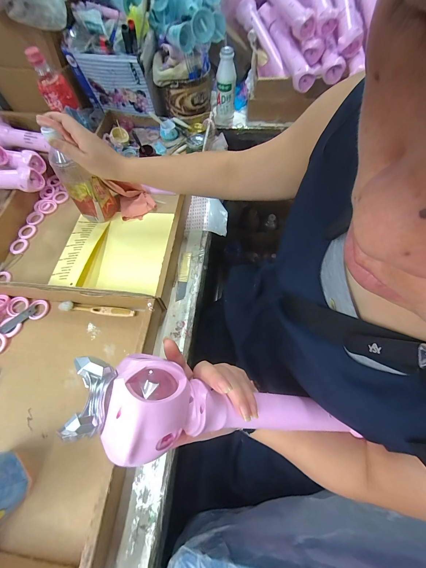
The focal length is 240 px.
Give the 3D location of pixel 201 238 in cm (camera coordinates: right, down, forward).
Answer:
(-2.3, -9.5, 51.0)

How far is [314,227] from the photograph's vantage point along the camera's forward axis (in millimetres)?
257

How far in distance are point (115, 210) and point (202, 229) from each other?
19.9 centimetres

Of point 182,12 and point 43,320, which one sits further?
point 182,12

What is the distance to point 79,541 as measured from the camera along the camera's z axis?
0.984 ft

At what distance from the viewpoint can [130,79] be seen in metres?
0.56

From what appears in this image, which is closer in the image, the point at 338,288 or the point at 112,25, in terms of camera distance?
the point at 338,288

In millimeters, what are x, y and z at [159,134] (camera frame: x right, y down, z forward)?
(-149, -415, 670)

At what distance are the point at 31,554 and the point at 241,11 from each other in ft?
3.77

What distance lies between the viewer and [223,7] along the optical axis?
62.2cm

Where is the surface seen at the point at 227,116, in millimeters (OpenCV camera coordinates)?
(42, -473, 683)

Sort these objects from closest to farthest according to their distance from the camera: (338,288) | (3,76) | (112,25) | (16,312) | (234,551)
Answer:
(338,288)
(234,551)
(16,312)
(112,25)
(3,76)

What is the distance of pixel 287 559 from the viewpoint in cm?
32.0

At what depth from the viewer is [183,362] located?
27.0cm

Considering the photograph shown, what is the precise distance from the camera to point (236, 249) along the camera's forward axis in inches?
43.58

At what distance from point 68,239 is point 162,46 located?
49.3 centimetres

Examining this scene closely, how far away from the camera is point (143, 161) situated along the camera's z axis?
429mm

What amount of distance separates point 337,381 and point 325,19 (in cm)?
78.1

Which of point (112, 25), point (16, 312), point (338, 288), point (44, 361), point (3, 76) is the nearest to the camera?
point (338, 288)

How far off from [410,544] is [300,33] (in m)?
0.99

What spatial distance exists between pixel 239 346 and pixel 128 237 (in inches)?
12.45

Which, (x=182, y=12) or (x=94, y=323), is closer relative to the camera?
(x=94, y=323)

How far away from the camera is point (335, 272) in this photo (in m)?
0.25
